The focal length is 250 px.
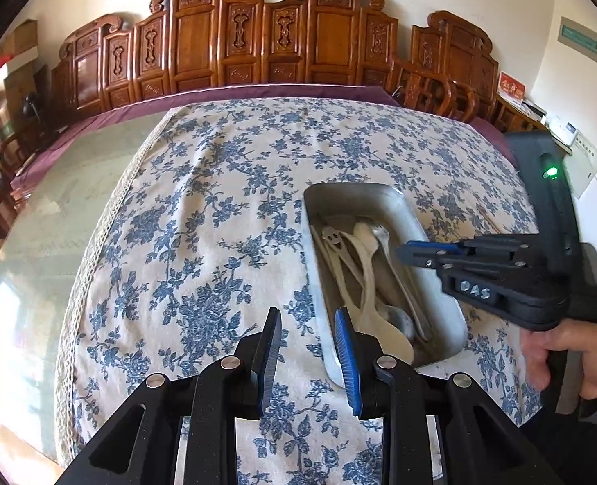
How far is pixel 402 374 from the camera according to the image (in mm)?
71

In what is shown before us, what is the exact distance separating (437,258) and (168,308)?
0.254 metres

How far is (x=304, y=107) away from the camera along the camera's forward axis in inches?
22.64

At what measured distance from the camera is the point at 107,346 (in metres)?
0.192

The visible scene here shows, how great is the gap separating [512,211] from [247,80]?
49.30 inches

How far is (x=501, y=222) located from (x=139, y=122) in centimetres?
88.6

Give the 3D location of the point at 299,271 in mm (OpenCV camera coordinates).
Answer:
(1, 31, 269)

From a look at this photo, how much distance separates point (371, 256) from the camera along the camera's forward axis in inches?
10.54

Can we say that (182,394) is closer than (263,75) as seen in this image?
Yes

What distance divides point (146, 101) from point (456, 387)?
58.61 inches

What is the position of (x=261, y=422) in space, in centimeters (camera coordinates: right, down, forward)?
(-3.2, 15.0, 16.9)

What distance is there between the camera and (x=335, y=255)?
273 mm

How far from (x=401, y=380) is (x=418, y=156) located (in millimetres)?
500

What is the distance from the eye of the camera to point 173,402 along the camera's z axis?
0.212 ft

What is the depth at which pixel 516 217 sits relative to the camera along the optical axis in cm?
37.0

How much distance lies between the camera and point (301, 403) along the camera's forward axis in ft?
0.600

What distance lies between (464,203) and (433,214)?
98 mm

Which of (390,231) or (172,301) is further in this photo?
(390,231)

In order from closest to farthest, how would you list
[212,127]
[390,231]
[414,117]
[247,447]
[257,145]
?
1. [247,447]
2. [390,231]
3. [257,145]
4. [212,127]
5. [414,117]

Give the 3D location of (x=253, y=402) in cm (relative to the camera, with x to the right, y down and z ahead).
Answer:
(-1.5, 5.0, 6.7)

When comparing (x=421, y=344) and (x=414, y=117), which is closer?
(x=421, y=344)

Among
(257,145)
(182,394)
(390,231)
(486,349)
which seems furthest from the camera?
(257,145)

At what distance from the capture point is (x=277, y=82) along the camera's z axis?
1.105 metres
